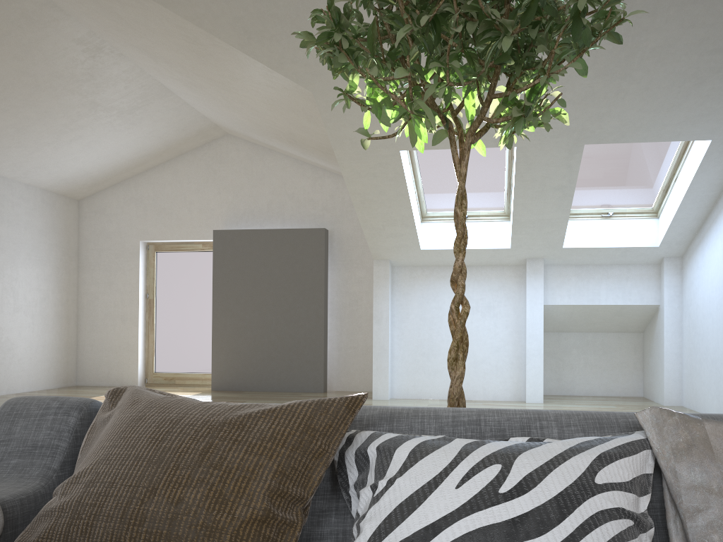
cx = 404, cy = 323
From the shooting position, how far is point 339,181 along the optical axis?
8.83 metres

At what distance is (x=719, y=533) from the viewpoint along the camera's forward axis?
0.90 meters

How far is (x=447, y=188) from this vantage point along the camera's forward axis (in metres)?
6.88

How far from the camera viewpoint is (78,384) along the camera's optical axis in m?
9.34

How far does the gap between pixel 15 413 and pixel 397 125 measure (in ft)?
15.0

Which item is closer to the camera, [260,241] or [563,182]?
[563,182]

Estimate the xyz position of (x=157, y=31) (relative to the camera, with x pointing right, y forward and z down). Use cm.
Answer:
(-200, 508, -236)

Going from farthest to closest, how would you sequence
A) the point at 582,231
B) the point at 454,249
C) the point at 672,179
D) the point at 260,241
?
the point at 260,241 → the point at 582,231 → the point at 672,179 → the point at 454,249

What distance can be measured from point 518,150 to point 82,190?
6.68 metres

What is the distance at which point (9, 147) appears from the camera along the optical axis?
290 inches

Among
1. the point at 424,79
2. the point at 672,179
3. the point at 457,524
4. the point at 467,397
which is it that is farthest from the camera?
the point at 467,397

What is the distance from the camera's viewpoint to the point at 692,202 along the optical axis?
6.21 metres

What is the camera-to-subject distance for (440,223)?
738 cm

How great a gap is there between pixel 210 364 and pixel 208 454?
8.68 m

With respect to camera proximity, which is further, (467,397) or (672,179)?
(467,397)

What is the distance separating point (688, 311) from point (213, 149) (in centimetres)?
674

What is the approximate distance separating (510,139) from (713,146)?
4.44m

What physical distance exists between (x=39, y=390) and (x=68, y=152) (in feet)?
10.6

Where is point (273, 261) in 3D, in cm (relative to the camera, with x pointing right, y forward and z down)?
(-181, 862, -85)

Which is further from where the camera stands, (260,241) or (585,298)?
(260,241)

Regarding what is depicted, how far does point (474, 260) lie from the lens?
7571mm

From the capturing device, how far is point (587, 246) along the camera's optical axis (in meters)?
7.14

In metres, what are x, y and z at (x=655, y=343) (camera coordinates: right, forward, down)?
(3.04, 7.61, 0.25)
